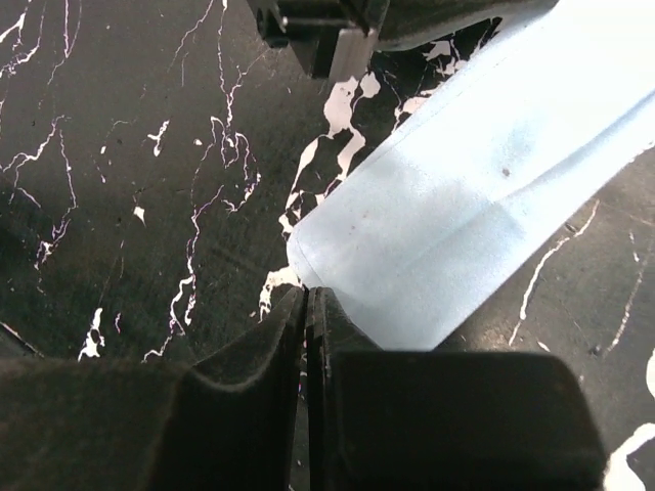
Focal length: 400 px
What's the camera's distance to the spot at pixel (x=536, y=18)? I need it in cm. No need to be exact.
about 12 cm
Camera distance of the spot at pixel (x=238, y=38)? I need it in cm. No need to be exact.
about 16 cm
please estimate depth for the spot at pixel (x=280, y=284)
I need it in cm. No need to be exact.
about 16 cm
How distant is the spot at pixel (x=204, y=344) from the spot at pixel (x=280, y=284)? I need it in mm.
about 47 mm
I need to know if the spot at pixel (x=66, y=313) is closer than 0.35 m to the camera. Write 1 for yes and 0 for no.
1
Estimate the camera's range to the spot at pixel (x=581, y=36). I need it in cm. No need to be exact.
about 12 cm
